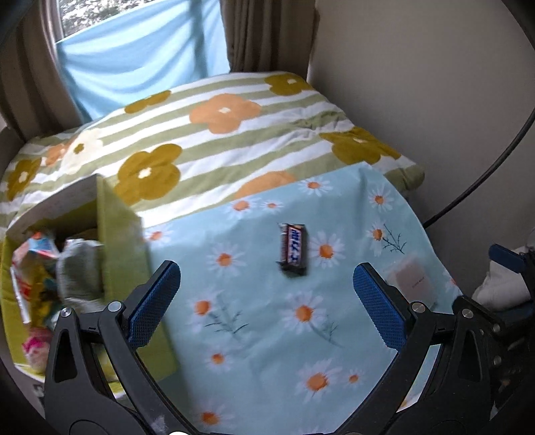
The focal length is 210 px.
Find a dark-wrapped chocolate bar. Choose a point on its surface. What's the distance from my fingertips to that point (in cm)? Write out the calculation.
Where the fingertips would meet: at (266, 257), depth ≈ 13.1 cm
Dark-wrapped chocolate bar: at (293, 249), depth ≈ 27.2 cm
Ahead = object depth − fingertip depth = 27.2 − 13.1 = 14.1 cm
Right of the fingertips ≈ 3.5 cm
Down from the fingertips ≈ 2.7 cm
Total distance = √(ahead² + right² + down²) = √(14.1² + 3.5² + 2.7²) = 14.8 cm
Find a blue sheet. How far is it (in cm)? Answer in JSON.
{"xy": [140, 57], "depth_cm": 84.2}
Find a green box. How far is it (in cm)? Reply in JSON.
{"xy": [120, 248], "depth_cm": 18.2}
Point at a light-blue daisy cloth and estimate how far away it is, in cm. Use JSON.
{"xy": [268, 318], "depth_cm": 23.4}
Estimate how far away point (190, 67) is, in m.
1.06
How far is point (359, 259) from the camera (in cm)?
28.1
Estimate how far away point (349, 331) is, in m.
0.22
